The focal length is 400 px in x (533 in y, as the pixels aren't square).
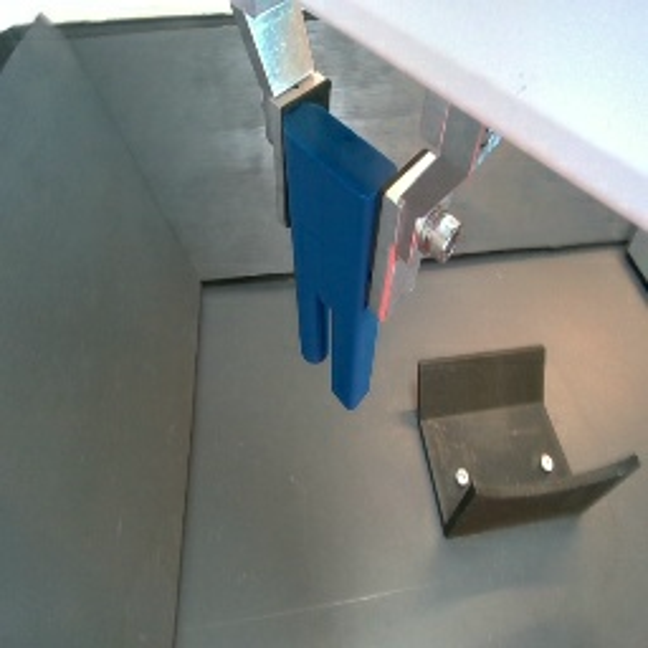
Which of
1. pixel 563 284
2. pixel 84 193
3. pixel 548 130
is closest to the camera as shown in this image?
pixel 548 130

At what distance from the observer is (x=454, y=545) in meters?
0.312

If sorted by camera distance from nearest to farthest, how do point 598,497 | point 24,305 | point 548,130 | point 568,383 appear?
point 548,130
point 24,305
point 598,497
point 568,383

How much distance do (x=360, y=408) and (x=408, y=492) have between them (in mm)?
70

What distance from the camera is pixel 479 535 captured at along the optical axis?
0.316 metres

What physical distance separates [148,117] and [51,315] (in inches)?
7.82

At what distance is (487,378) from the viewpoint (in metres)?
0.356

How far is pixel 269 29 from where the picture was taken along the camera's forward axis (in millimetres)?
119

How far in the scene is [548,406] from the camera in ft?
1.219

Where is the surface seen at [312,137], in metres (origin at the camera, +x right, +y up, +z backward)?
(-0.001, 0.044, -0.123)

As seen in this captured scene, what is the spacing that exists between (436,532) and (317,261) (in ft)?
0.796

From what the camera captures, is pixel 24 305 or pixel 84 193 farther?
pixel 84 193

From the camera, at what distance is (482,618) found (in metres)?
0.289

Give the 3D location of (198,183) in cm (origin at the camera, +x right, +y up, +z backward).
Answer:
(-12.4, 11.3, -41.7)

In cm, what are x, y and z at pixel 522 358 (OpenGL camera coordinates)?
(18.6, -2.1, -35.6)

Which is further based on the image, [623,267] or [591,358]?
[623,267]

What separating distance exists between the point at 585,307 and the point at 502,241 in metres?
0.102

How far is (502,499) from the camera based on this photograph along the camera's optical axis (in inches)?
10.68

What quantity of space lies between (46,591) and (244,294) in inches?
10.21

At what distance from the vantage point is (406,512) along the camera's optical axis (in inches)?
12.76

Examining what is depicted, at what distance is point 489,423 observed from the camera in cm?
35.5

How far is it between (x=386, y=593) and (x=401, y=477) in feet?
0.235

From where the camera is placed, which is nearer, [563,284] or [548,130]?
[548,130]
